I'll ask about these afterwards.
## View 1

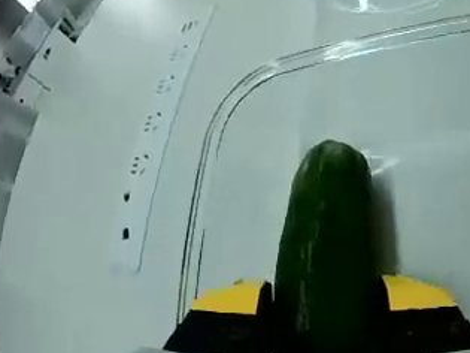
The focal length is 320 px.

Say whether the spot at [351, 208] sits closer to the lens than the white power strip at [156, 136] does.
Yes
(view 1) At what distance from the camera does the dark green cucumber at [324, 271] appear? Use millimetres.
97 mm
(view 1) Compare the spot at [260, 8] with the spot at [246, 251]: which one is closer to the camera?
The spot at [246, 251]
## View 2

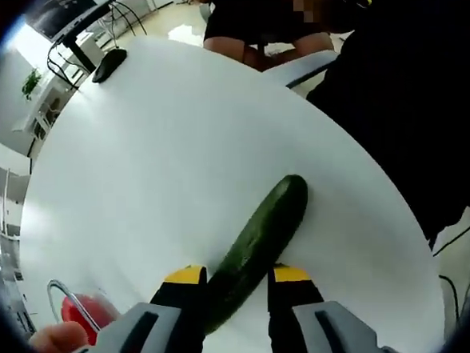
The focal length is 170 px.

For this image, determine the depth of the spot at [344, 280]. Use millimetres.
105 mm
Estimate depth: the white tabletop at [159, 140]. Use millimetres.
159 mm
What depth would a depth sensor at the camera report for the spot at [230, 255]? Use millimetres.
99 mm
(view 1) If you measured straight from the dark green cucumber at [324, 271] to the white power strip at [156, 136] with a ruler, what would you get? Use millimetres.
215 mm
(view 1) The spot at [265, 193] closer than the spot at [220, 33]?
Yes
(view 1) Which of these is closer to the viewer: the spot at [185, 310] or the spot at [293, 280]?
The spot at [293, 280]
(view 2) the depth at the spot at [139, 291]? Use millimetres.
120 mm
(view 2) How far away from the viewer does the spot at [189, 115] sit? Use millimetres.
163 mm
